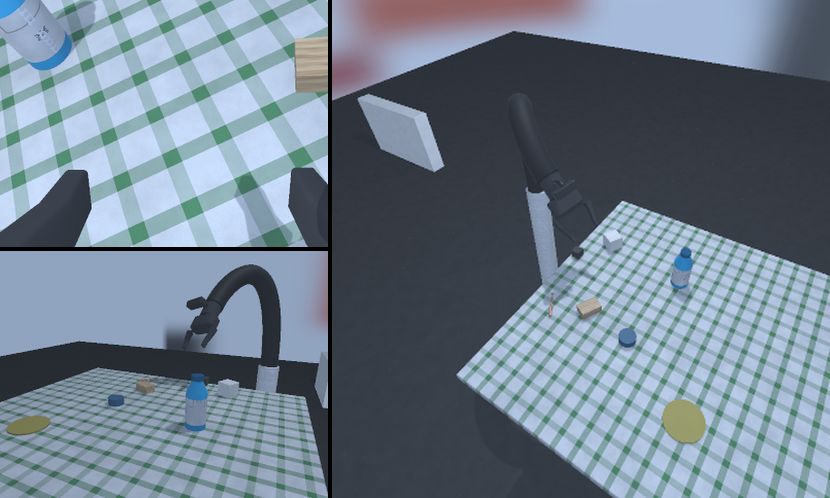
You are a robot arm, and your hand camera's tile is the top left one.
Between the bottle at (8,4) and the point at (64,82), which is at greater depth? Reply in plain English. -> That's the point at (64,82).
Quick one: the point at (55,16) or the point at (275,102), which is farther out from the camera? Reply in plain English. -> The point at (55,16).
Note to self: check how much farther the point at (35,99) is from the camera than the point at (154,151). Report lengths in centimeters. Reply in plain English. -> My estimate is 6.7cm.
